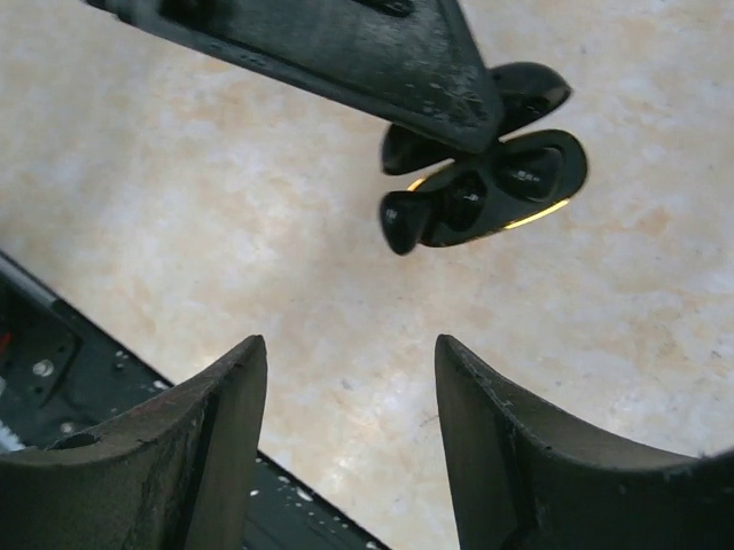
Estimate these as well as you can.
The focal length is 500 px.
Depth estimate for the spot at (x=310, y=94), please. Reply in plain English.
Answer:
The depth is 15.1 inches.
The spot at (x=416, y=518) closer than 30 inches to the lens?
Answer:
yes
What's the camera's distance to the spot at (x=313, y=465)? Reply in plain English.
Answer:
Somewhere near 14.0 inches.
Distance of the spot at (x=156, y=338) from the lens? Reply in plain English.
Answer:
15.6 inches from the camera.
